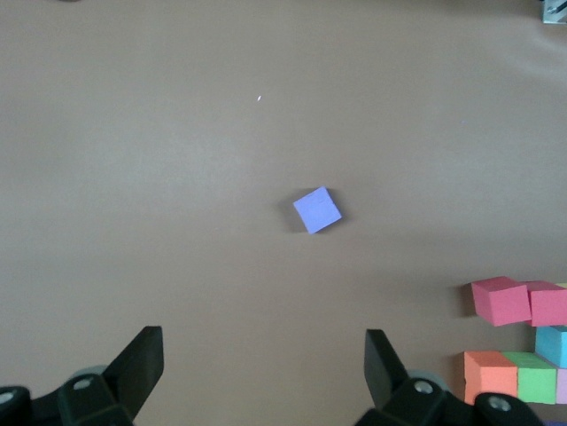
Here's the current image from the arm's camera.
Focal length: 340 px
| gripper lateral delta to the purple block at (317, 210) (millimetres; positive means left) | -61 |
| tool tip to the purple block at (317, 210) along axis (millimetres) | 406 |
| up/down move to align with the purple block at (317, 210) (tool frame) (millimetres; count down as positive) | -37 |
